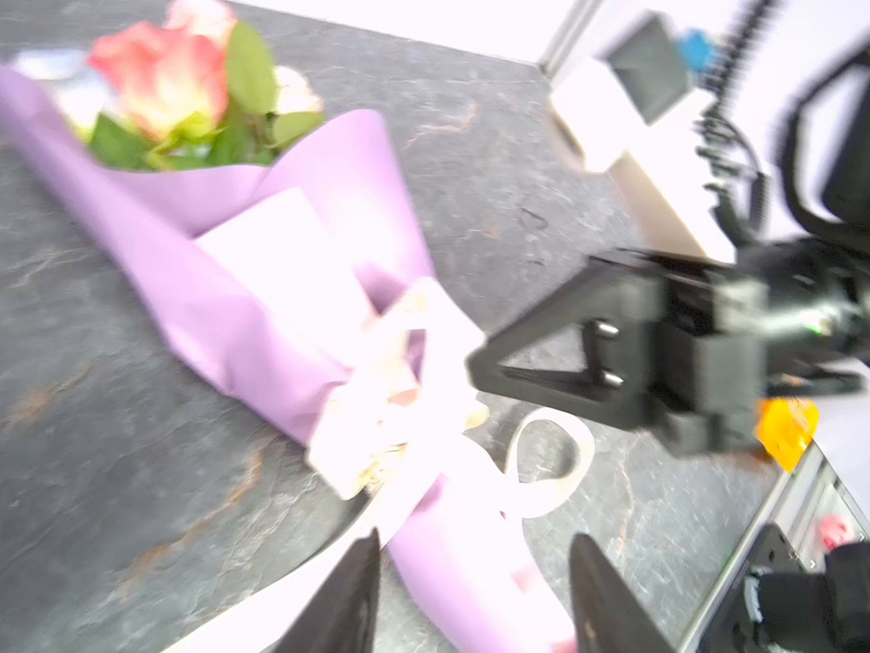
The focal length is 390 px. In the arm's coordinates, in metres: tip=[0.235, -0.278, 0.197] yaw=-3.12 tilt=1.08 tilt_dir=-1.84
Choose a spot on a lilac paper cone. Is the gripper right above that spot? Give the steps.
Lilac paper cone: pixel (142, 214)
Where the gripper would land: (317, 582)
Gap right in the image: about -0.130 m
Gap up in the image: about 0.155 m
Image right, in the arm's axes = (cos(yaw), sin(yaw)) = (cos(-3.12), sin(-3.12)) = (-1.000, -0.022)
Image up, in the arm's axes = (-sin(yaw), cos(yaw)) = (0.022, -1.000)
Move = gap right * image right + gap up * image up = -0.130 * (-1.000, -0.022) + 0.155 * (0.022, -1.000) = (0.133, -0.152) m
Target = tip + move = (0.235, -0.278) + (0.133, -0.152) = (0.368, -0.430) m
Distance to move = sqrt(0.133^2 + (-0.152)^2) = 0.202 m
Lined up (within 0.02 m)? 0.202 >= 0.02, so no
